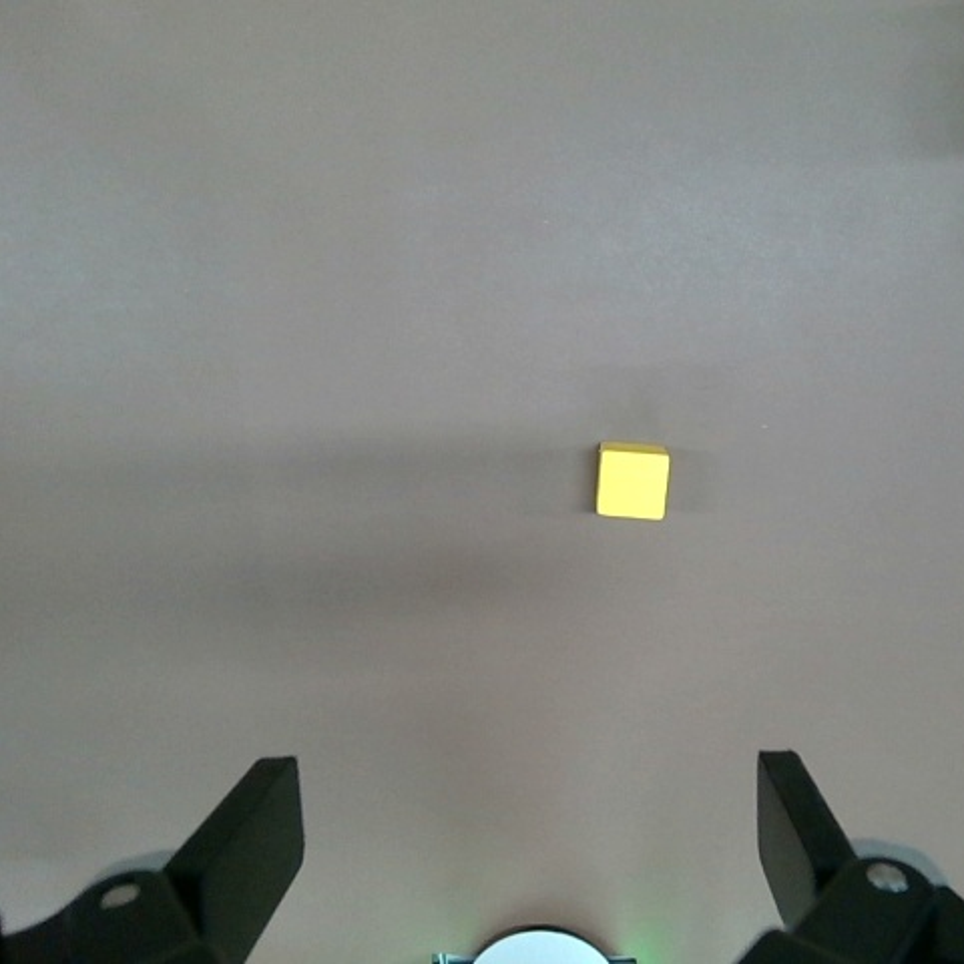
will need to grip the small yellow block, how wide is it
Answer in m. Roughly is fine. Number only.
0.05
